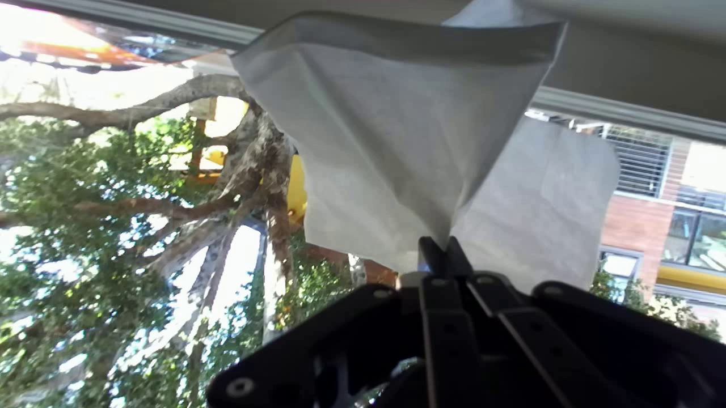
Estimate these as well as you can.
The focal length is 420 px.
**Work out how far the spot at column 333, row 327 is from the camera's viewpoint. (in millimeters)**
It's 104 millimeters away.

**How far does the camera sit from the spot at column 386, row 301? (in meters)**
Somewhere near 0.115 meters.

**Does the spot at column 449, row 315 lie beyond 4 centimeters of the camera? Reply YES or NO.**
YES

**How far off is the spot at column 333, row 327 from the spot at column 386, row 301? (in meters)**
Close to 0.018 meters.

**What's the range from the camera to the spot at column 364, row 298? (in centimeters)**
11.6 centimeters or so.

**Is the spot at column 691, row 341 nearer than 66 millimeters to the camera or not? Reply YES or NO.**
NO

